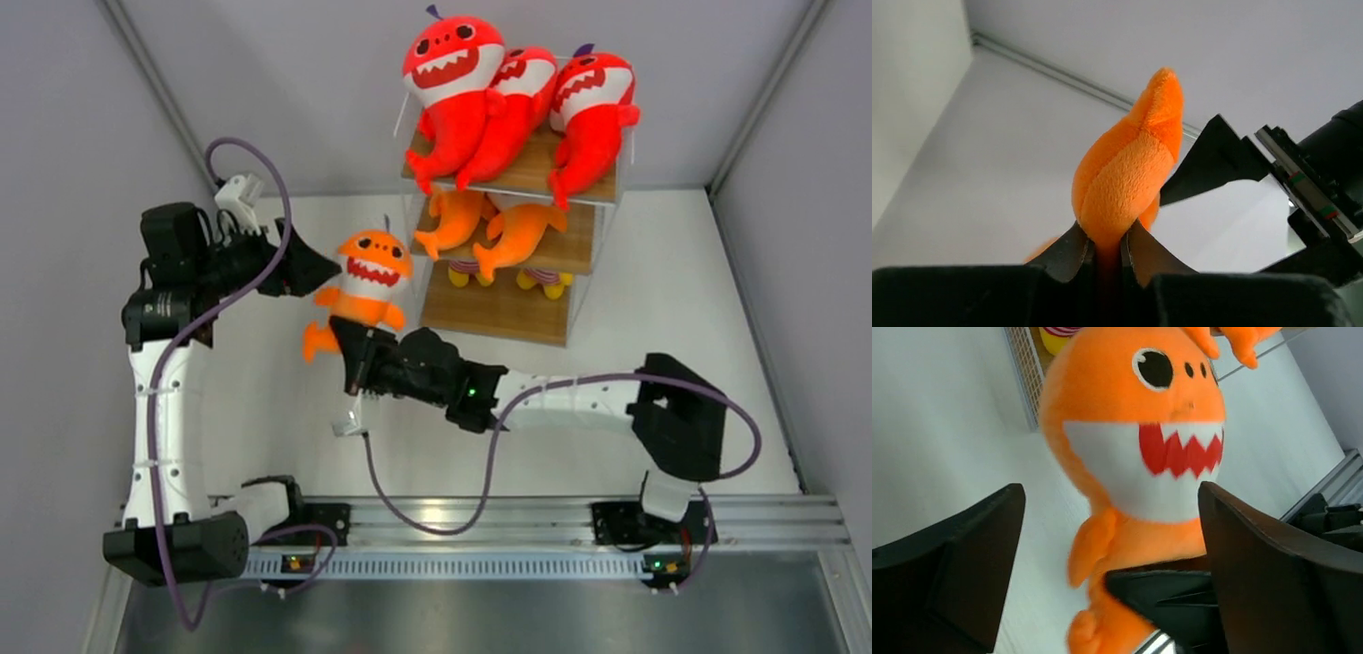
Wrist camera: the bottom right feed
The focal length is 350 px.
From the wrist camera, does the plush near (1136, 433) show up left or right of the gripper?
Right

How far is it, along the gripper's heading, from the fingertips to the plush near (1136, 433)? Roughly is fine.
3 centimeters

